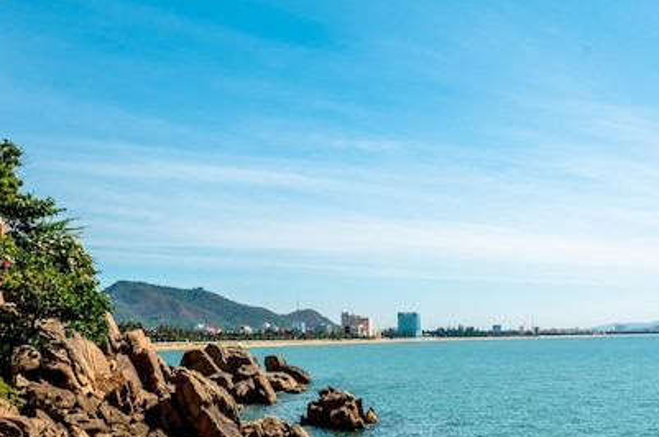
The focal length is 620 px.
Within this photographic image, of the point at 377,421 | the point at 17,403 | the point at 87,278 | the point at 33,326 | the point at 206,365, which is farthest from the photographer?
the point at 206,365

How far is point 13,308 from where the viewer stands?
3277cm

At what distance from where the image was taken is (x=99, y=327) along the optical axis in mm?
38229

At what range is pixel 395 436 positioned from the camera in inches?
1902

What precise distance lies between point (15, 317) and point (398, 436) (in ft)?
96.6

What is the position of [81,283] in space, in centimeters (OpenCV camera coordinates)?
(-1411, 380, 3706)

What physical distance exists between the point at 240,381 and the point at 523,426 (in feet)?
105

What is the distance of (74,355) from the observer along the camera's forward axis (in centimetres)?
3221

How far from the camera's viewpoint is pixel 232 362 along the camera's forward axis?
73620 mm

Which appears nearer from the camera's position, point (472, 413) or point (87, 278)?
point (87, 278)

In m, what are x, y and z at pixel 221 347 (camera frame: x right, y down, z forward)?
(-12.77, 15.49, 74.71)

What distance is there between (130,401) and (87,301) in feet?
24.6

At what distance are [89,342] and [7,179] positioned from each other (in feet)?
35.1

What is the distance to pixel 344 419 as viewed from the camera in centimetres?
5187

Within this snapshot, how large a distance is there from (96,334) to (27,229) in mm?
7738

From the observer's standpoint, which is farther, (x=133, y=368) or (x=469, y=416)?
(x=469, y=416)

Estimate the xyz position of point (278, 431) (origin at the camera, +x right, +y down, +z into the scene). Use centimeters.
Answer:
(-298, 1267, 3648)

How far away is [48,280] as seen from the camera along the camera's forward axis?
3373cm

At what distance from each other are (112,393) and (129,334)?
11.5m

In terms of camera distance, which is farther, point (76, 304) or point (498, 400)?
point (498, 400)

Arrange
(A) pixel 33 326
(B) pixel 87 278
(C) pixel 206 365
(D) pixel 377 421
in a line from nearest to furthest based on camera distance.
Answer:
(A) pixel 33 326 < (B) pixel 87 278 < (D) pixel 377 421 < (C) pixel 206 365

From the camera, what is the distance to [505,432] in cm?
4847

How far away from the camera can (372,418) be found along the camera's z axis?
5519 centimetres
